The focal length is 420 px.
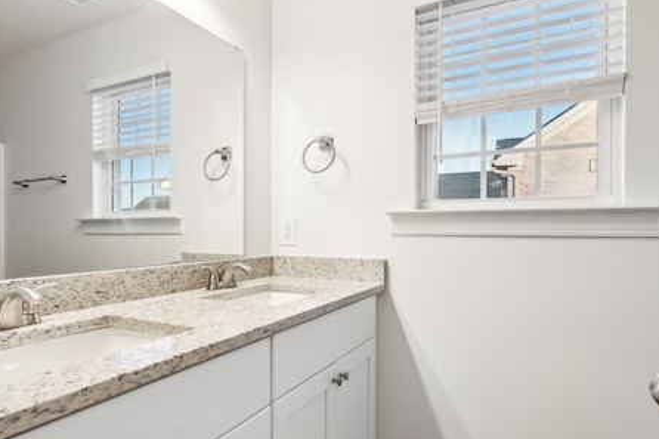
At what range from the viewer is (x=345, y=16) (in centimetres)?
188

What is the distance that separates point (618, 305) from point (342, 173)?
1095 mm

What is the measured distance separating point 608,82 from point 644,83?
10 cm

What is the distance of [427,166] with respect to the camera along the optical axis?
1.78m

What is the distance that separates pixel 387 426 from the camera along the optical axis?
1.74 m

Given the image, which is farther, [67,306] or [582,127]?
[582,127]

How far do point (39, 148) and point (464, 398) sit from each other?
5.43 ft

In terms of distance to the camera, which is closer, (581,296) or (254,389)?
(254,389)

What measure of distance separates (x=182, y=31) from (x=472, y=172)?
1224 mm

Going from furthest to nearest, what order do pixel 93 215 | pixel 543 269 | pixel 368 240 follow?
pixel 368 240 → pixel 543 269 → pixel 93 215

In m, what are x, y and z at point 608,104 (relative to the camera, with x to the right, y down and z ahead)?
(0.95, -0.39, 1.53)

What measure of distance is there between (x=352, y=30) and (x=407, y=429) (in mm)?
1690

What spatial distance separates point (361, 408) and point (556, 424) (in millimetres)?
676

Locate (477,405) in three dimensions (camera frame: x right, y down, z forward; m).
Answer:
(0.55, 0.70, 1.59)

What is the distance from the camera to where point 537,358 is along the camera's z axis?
1.52m

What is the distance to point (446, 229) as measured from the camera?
64.4 inches

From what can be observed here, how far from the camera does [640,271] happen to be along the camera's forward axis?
1.40 m

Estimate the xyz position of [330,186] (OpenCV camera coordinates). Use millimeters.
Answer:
(-3, -140, 1875)

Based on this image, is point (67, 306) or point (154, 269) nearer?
point (67, 306)

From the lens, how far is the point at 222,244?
1728mm

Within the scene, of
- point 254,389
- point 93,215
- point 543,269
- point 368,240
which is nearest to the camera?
point 254,389

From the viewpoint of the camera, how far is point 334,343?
1.37m

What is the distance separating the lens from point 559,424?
1.49 metres
